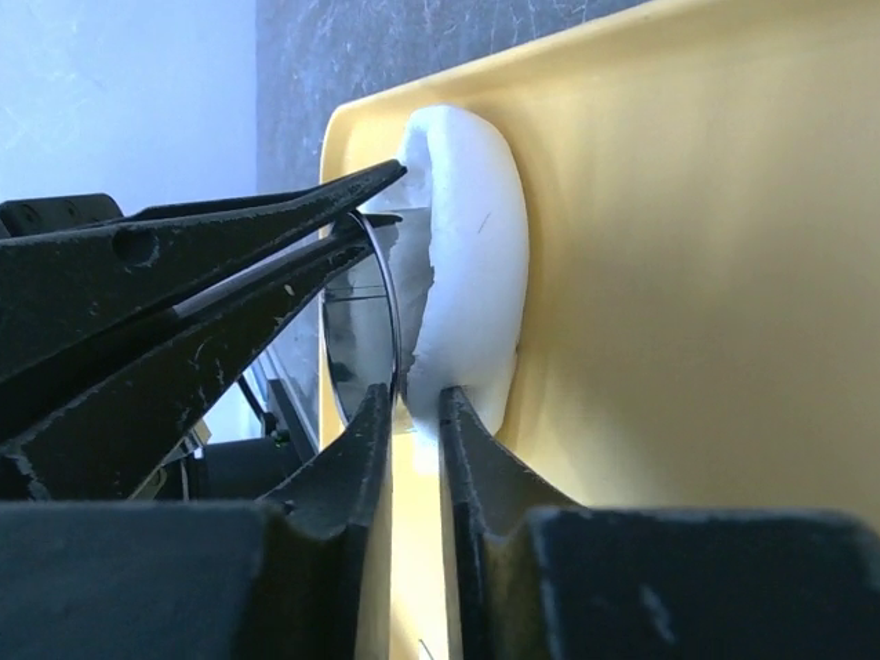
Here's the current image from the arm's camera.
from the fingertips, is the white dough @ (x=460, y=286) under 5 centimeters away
yes
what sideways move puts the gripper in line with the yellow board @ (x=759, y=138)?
right 54 millimeters
